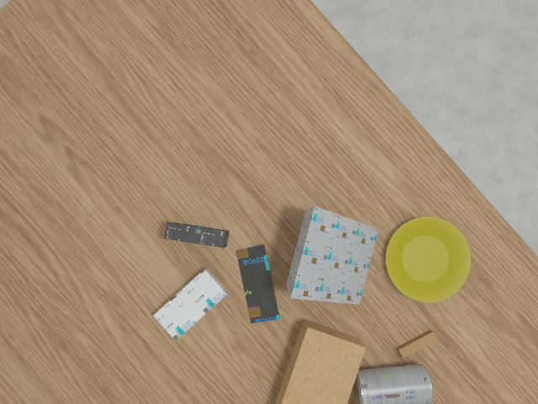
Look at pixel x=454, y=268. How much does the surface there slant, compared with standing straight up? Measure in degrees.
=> 63
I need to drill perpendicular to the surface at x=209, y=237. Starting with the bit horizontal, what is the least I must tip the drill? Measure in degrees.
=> 90
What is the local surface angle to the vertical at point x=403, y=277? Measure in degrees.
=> 63
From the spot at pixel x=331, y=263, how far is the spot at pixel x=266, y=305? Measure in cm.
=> 15.6
